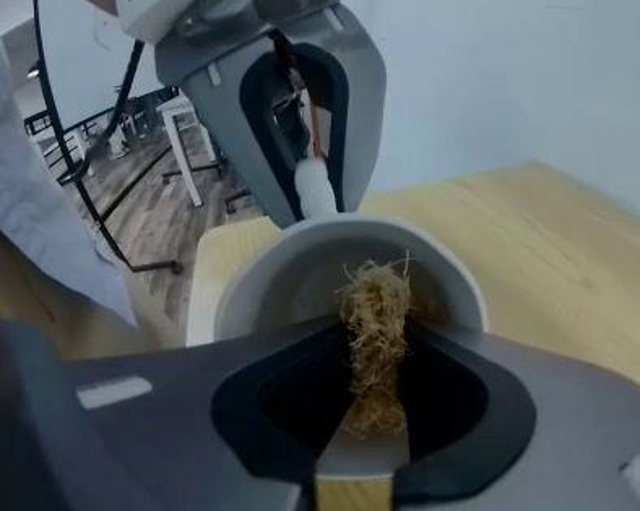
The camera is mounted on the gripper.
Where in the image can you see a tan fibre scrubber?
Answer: (372, 328)
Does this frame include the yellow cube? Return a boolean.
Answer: False
